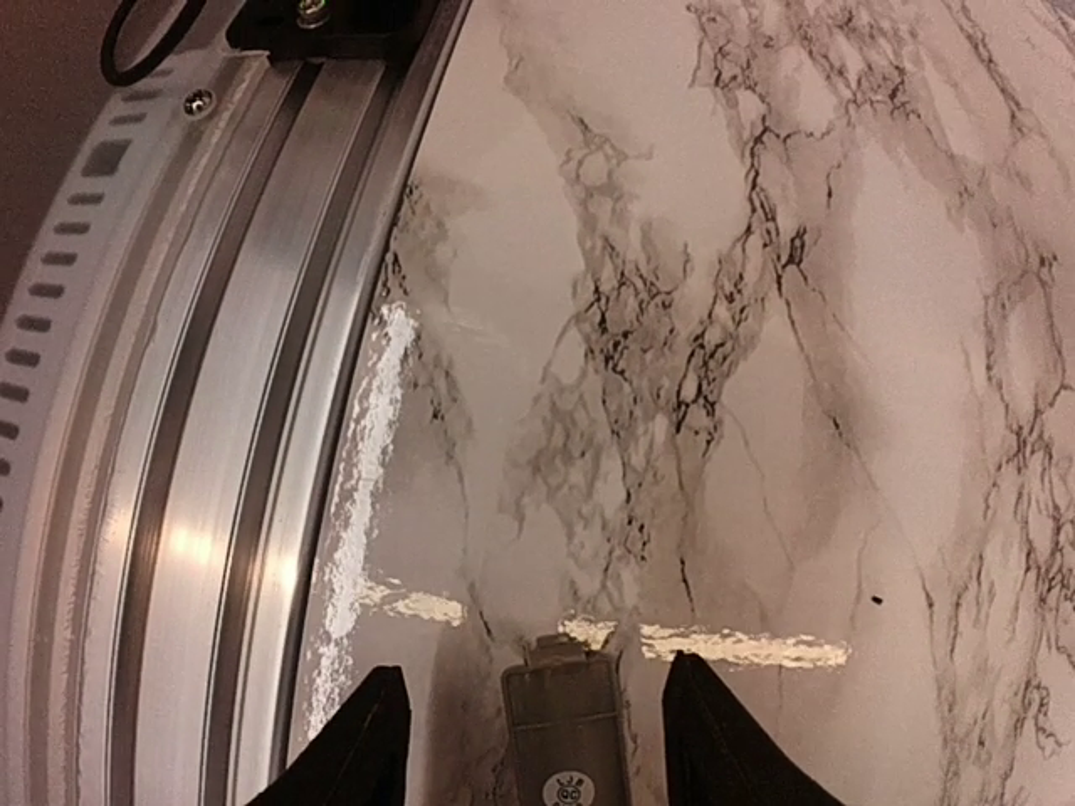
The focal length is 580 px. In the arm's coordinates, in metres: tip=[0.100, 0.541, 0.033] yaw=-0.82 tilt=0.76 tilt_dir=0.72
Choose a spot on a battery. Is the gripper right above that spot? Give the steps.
Battery: pixel (561, 697)
Where the gripper would land: (532, 670)
Error right in the picture ≈ 0.006 m
Error up in the picture ≈ -0.007 m
Picture right, in the arm's axes = (cos(yaw), sin(yaw)) = (cos(-0.82), sin(-0.82)) = (0.682, -0.731)
Picture up, in the arm's axes = (-sin(yaw), cos(yaw)) = (0.731, 0.682)
Move = error right × picture right + error up × picture up = 0.006 × (0.682, -0.731) + (-0.007) × (0.731, 0.682) = (-0.001, -0.009) m
New position = tip + move = (0.100, 0.541) + (-0.001, -0.009) = (0.099, 0.532) m
Length of the move = √((-0.001)² + (-0.009)²) = 0.009 m
Lined up (within 0.02 m)? 0.009 < 0.02, so yes
